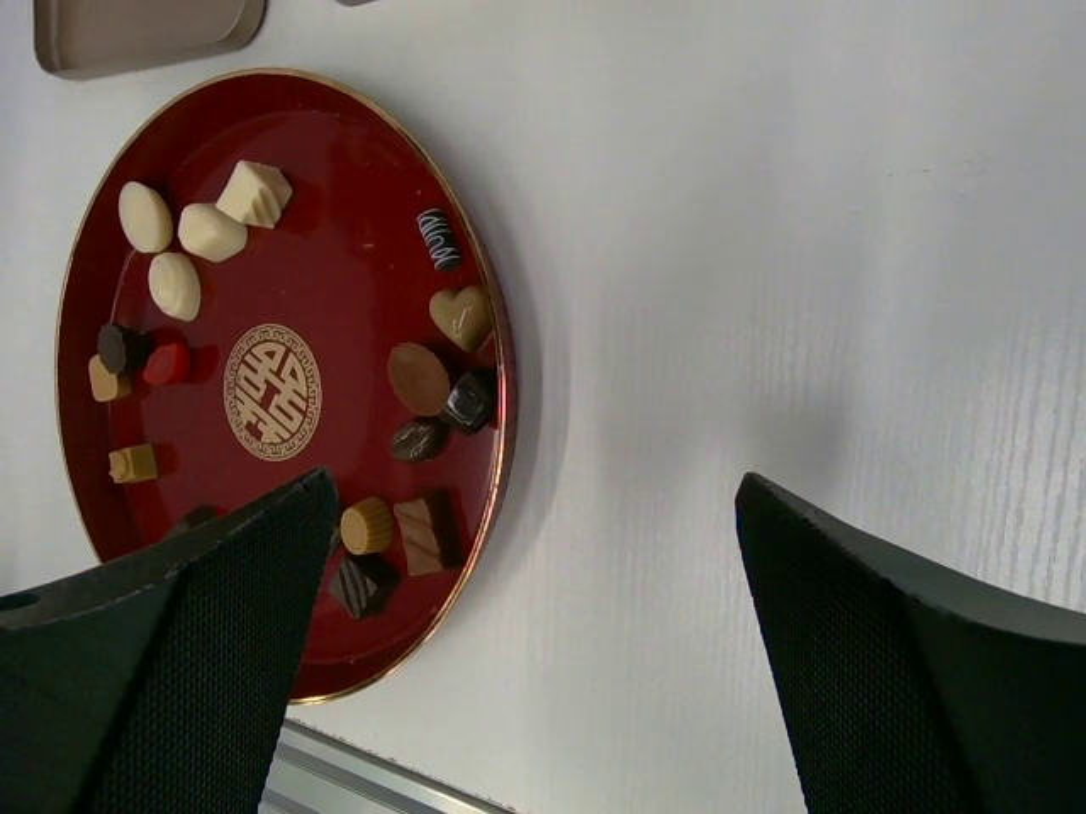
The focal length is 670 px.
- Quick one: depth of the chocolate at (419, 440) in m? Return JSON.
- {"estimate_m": 0.285}
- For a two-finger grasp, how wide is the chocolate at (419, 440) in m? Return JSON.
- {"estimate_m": 0.024}
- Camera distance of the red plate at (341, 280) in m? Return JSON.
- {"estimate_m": 0.314}
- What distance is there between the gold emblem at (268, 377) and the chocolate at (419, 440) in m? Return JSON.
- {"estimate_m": 0.106}
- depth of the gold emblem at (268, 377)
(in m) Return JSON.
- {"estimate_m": 0.339}
